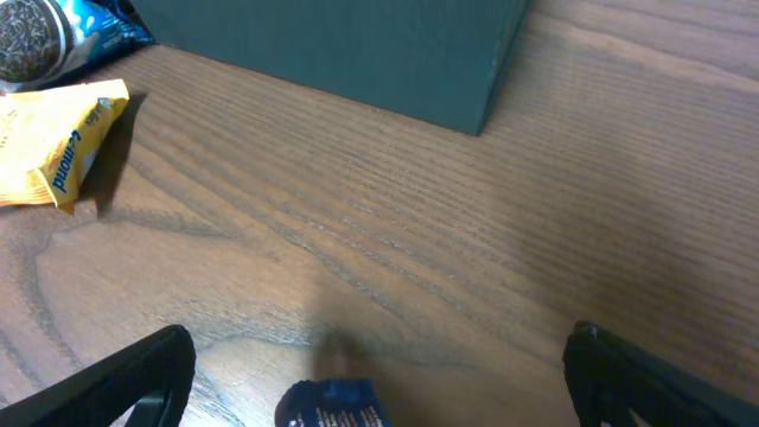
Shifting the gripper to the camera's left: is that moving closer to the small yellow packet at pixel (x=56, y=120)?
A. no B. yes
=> B
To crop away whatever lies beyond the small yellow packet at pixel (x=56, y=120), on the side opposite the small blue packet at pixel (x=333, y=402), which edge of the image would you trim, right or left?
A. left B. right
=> A
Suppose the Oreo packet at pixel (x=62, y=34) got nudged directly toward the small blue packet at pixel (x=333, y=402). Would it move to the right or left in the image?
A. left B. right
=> B
